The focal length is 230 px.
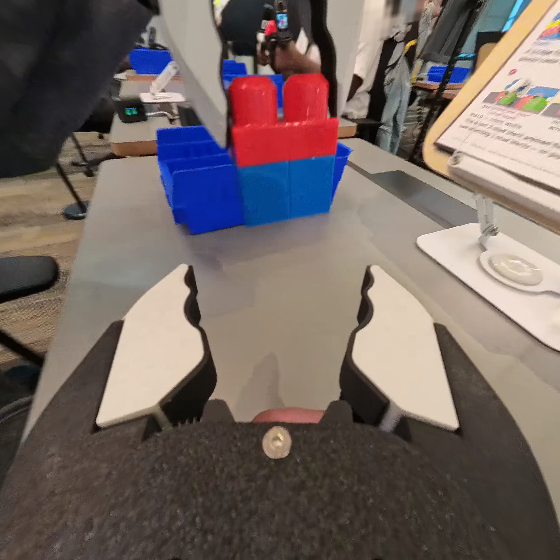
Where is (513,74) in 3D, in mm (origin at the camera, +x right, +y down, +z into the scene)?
(254, -223, 256)

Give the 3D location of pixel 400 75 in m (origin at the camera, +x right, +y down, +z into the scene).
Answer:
(0.559, -0.953, 1.094)

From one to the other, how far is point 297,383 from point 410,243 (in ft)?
0.981

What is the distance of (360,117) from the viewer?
1190 millimetres

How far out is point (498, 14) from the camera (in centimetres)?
441.6

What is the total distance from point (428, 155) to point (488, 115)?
64 mm

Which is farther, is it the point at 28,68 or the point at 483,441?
the point at 28,68

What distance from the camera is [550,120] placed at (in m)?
0.227

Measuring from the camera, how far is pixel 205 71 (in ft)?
0.369

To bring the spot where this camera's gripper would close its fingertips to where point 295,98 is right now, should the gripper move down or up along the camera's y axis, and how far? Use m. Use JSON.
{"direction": "up", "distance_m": 0.090}

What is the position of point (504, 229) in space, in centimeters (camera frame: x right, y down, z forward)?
(40.3, -9.1, 42.2)

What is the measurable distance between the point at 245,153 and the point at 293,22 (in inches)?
57.10

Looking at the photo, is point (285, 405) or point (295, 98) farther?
point (285, 405)

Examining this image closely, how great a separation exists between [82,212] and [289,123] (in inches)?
83.13

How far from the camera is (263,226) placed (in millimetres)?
400

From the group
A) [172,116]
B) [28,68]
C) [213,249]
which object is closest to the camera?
[28,68]

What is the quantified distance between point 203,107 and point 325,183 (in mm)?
81

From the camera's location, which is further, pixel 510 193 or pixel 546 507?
pixel 510 193

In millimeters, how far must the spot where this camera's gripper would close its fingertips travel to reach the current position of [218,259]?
213

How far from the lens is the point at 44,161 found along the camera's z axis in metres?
0.242

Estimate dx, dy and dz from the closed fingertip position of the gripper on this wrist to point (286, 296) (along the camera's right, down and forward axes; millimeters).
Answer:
(8, 30, 149)

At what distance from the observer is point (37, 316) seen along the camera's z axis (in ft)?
3.561

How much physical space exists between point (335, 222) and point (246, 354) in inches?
11.30

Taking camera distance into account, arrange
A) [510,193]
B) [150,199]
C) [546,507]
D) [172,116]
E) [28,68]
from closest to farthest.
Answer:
[546,507]
[28,68]
[510,193]
[150,199]
[172,116]

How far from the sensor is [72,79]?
0.198 metres

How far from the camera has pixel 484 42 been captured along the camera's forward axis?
186.6 cm

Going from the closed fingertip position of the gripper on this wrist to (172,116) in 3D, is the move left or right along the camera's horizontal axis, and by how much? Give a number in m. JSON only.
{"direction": "left", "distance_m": 0.360}
